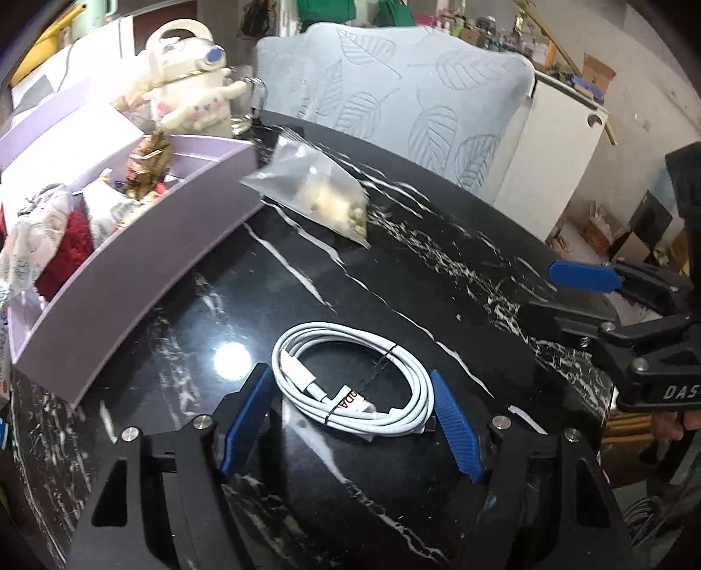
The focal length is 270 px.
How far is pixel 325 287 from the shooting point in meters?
0.16

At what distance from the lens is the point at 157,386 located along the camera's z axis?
0.12 m

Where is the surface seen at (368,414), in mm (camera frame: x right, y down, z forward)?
(8, 47, 101)

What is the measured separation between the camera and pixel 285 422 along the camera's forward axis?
0.11 m

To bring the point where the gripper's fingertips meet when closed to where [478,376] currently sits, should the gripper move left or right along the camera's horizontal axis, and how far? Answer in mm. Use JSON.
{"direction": "right", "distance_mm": 72}

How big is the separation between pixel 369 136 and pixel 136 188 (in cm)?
37.6

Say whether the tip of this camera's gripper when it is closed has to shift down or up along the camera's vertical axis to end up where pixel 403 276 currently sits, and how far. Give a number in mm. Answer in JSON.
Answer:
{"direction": "up", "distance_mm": 48}

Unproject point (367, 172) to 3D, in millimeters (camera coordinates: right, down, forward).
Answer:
(19, -129, 258)

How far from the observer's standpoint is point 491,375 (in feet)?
0.44

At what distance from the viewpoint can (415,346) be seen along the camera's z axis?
0.469 ft

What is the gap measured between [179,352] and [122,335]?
50 millimetres

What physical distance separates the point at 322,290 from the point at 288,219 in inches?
3.02

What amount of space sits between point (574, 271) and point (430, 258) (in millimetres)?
110

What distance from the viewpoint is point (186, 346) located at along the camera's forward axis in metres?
0.13

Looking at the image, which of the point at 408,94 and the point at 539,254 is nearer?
the point at 539,254

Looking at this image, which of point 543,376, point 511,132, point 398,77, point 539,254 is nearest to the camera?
point 543,376

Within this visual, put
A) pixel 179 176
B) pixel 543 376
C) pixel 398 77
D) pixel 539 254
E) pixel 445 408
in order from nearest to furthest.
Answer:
1. pixel 445 408
2. pixel 543 376
3. pixel 539 254
4. pixel 179 176
5. pixel 398 77

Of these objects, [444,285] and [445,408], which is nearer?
[445,408]

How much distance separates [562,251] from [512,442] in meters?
1.82

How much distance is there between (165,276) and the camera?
0.483 ft

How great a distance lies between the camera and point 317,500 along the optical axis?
0.09 meters

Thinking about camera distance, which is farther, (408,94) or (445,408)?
(408,94)

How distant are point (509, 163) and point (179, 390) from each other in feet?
5.27

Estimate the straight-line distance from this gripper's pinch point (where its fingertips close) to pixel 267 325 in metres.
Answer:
0.05

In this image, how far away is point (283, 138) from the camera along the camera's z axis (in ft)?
0.57

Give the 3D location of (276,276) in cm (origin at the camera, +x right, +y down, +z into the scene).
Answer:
(-4.6, -1.3, 16.6)

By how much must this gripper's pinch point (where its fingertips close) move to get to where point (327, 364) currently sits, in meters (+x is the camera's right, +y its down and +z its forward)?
(-0.011, 0.000, 0.003)
